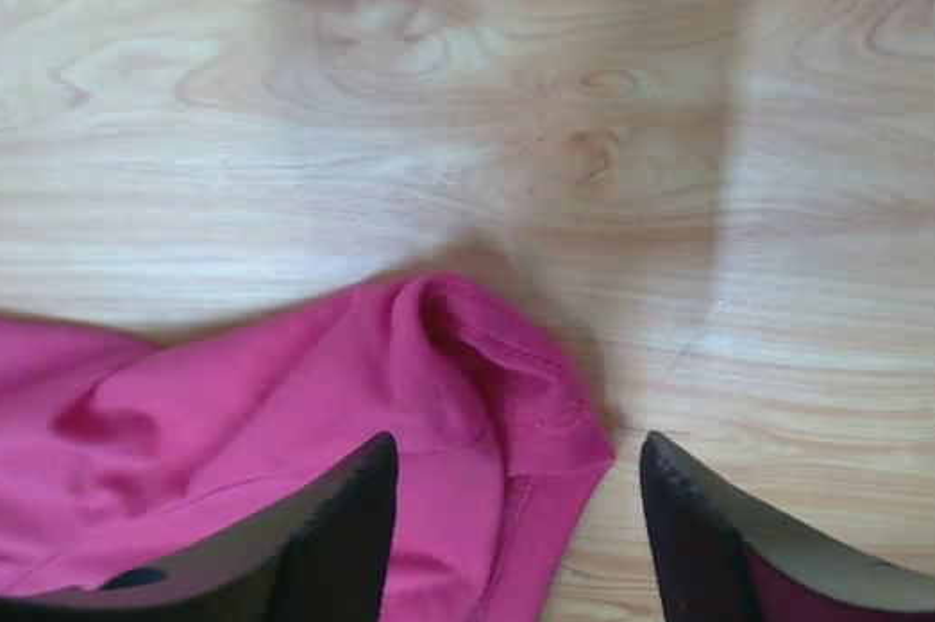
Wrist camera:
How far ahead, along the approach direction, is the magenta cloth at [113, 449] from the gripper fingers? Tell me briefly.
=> The axial distance from the jaws to the magenta cloth at [113, 449] is 33 millimeters.
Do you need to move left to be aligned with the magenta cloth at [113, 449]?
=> yes
